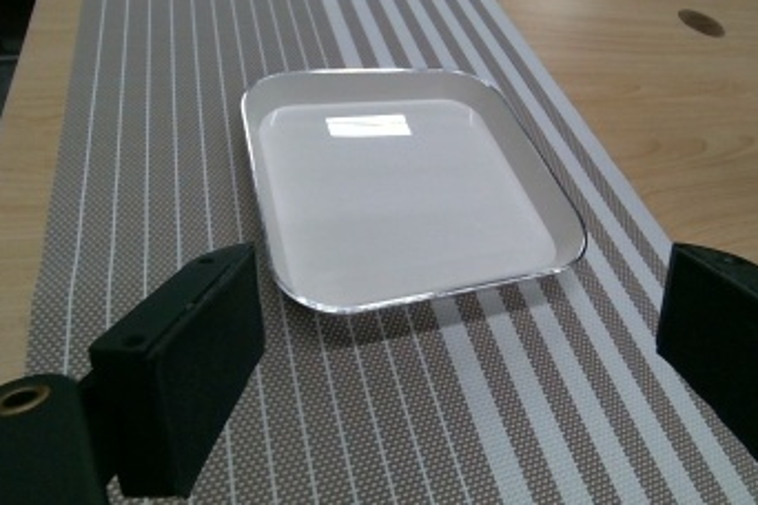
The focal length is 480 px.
The real width of the white square tray near x=404, y=193 is roughly 15.1 cm.
The camera sees the white square tray near x=404, y=193 at a depth of 25.0 cm.
